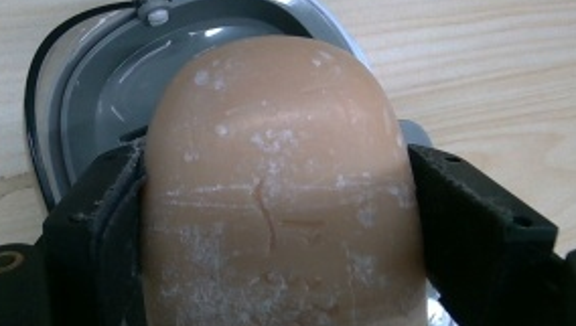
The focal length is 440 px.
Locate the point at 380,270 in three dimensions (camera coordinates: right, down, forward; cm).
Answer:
(1.6, 1.9, 8.1)

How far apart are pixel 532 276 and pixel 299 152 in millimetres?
41

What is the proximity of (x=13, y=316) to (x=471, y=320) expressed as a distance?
0.233 ft

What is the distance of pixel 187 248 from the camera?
0.247 feet

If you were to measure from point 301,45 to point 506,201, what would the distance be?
0.156ft

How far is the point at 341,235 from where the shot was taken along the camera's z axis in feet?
0.26

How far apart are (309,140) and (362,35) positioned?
0.12 m

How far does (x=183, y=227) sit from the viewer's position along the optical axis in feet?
0.25

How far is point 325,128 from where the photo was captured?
0.08m

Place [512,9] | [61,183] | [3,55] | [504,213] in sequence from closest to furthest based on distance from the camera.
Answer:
[504,213], [61,183], [3,55], [512,9]

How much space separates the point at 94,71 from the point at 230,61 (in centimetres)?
5.7

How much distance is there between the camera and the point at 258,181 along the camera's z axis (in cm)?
7.7

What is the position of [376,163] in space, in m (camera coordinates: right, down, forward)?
(0.016, 0.000, 0.085)

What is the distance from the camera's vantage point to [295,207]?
0.08 m

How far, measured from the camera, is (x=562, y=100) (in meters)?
0.21

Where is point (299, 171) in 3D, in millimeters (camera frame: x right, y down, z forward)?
(2, 1, 79)

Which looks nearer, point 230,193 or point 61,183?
point 230,193

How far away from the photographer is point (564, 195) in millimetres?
202

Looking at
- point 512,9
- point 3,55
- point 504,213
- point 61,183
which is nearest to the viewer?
point 504,213

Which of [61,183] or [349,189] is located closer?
[349,189]

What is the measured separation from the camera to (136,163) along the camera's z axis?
85 mm

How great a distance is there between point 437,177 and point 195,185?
4.6cm

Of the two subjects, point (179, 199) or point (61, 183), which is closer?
point (179, 199)
